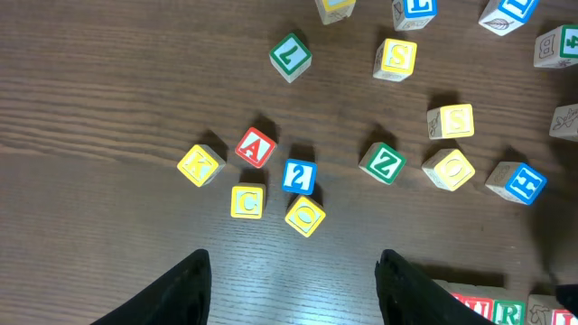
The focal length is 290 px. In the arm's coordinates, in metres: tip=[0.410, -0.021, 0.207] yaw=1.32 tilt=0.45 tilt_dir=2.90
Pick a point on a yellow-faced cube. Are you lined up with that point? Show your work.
Yellow-faced cube: pixel (305, 215)
Spot straight below the gripper: (290, 193)
Gap right in the picture ≈ 0.015 m
Gap up in the picture ≈ -0.017 m
Picture right, in the arm's axes = (cos(yaw), sin(yaw)) = (cos(1.32), sin(1.32)) = (0.248, 0.969)
Picture up, in the arm's axes = (-sin(yaw), cos(yaw)) = (-0.969, 0.248)
Move = gap right × picture right + gap up × picture up = 0.015 × (0.248, 0.969) + (-0.017) × (-0.969, 0.248) = (0.020, 0.010) m
New position = tip + move = (0.410, -0.021) + (0.020, 0.010) = (0.430, -0.011) m
Distance to move = √(0.020² + 0.010²) = 0.022 m
Lined up (within 0.02 m)? 0.022 ≥ 0.02, so no
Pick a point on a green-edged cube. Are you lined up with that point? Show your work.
Green-edged cube: pixel (508, 310)
Spot straight below the gripper: (290, 193)
Gap right in the picture ≈ 0.212 m
Gap up in the picture ≈ -0.107 m
Picture right, in the arm's axes = (cos(yaw), sin(yaw)) = (cos(1.32), sin(1.32)) = (0.248, 0.969)
Picture up, in the arm's axes = (-sin(yaw), cos(yaw)) = (-0.969, 0.248)
Move = gap right × picture right + gap up × picture up = 0.212 × (0.248, 0.969) + (-0.107) × (-0.969, 0.248) = (0.156, 0.179) m
New position = tip + move = (0.410, -0.021) + (0.156, 0.179) = (0.566, 0.158) m
Distance to move = √(0.156² + 0.179²) = 0.237 m
Lined up (within 0.02 m)? 0.237 ≥ 0.02, so no
